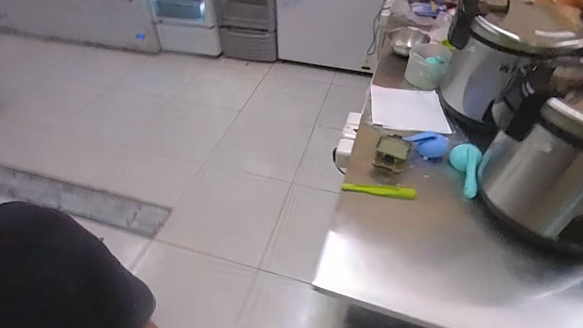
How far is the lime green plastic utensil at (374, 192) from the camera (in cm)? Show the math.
Edge pixels: (342, 185), (416, 195)
Physical span ≈ 22.3 cm
Apparent span = √((416 - 342)² + (195 - 185)²) = 75 px
Focal length ≈ 330 px
Distance from the camera = focal length · physical span / apparent span = 330 · 22.3 / 75 = 98.1 cm
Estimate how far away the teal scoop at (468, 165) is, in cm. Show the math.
Edge pixels: (454, 147), (476, 195)
Physical span ≈ 16.2 cm
Apparent span = √((476 - 454)² + (195 - 147)²) = 53 px
Distance from the camera = focal length · physical span / apparent span = 330 · 16.2 / 53 = 100.9 cm
